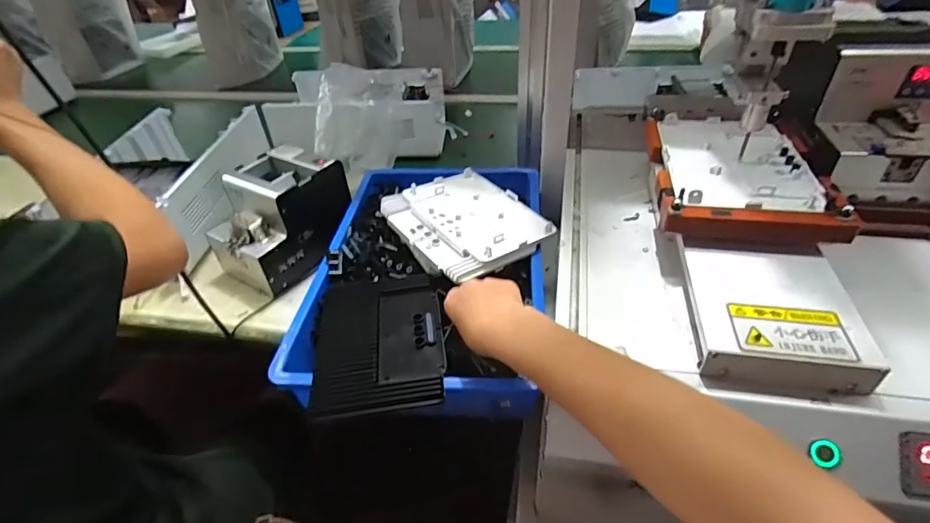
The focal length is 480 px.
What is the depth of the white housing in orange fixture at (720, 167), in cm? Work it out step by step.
Endpoints: (663, 167), (814, 174)
Actual span ≈ 15.8 cm
Span in the image = √((814 − 663)² + (174 − 167)²) = 151 px
Depth = focal length × actual span / span in the image = 480 × 15.8 / 151 = 50.2 cm
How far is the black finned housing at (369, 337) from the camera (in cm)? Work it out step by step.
Endpoints: (375, 282), (375, 413)
Actual span ≈ 14.6 cm
Span in the image = 413 − 282 = 131 px
Depth = focal length × actual span / span in the image = 480 × 14.6 / 131 = 53.5 cm
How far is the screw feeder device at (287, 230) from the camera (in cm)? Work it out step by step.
Endpoints: (301, 150), (237, 279)
Actual span ≈ 22.2 cm
Span in the image = √((301 − 237)² + (279 − 150)²) = 144 px
Depth = focal length × actual span / span in the image = 480 × 22.2 / 144 = 74.0 cm
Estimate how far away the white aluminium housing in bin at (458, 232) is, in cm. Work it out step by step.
Endpoints: (380, 201), (556, 230)
Actual span ≈ 23.7 cm
Span in the image = √((556 − 380)² + (230 − 201)²) = 178 px
Depth = focal length × actual span / span in the image = 480 × 23.7 / 178 = 63.9 cm
